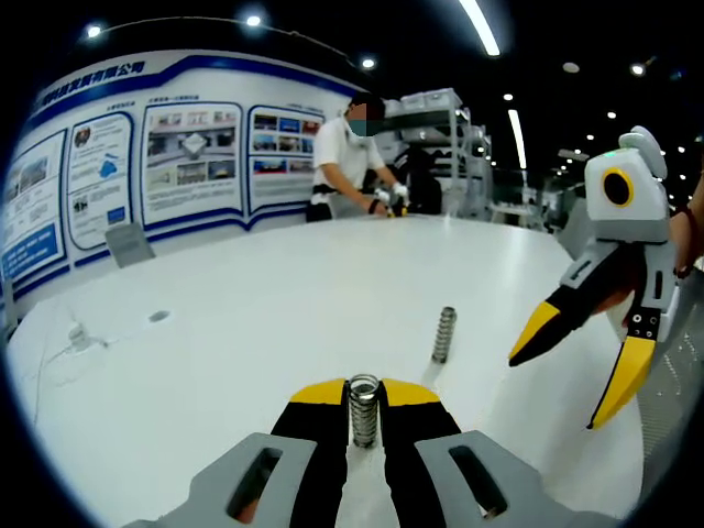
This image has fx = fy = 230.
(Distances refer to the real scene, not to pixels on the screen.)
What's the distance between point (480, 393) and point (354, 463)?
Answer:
That's roughly 12.0 cm.
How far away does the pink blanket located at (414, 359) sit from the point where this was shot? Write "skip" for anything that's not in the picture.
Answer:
skip
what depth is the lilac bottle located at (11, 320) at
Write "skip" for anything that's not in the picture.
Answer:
skip
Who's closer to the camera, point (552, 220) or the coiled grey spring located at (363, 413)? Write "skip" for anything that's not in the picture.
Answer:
The coiled grey spring located at (363, 413), by the look of it.
